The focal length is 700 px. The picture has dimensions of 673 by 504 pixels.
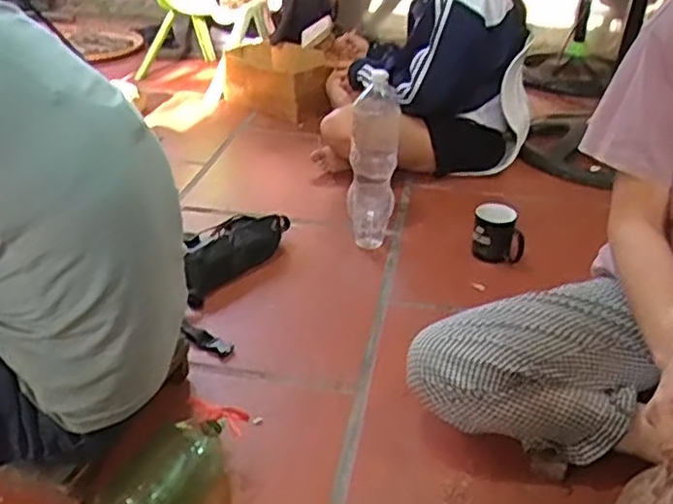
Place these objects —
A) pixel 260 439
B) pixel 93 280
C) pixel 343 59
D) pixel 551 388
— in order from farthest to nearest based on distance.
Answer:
pixel 343 59
pixel 260 439
pixel 551 388
pixel 93 280

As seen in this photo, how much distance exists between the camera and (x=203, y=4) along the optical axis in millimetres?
2100

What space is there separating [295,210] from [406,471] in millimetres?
852

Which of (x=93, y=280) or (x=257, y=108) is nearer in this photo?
(x=93, y=280)

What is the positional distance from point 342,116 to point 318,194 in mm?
227

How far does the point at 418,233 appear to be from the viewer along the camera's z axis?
4.649ft

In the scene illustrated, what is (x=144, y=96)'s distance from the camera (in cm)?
210.8

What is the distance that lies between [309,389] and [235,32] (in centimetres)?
149.2

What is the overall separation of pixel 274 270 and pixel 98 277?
697 mm

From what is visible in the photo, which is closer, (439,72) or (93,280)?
(93,280)

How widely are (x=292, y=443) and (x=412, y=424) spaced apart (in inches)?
6.88

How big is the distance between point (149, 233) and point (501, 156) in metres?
1.20

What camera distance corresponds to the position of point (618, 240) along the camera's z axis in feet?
2.80

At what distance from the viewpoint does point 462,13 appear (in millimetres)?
1497

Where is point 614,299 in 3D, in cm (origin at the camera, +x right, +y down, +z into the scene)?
(38.6, 6.5, 96.9)

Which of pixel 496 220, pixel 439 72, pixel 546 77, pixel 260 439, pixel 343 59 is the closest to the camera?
pixel 260 439

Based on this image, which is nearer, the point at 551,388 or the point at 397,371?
the point at 551,388

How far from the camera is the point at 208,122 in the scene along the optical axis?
211.9 centimetres

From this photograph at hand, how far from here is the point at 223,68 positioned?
219.5cm

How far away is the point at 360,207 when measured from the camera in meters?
1.44

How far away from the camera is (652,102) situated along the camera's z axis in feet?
2.66

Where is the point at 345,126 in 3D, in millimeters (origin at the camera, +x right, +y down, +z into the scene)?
(20, -273, 1518)

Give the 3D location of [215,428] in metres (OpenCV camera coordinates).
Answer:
(-0.160, 0.235, 0.926)
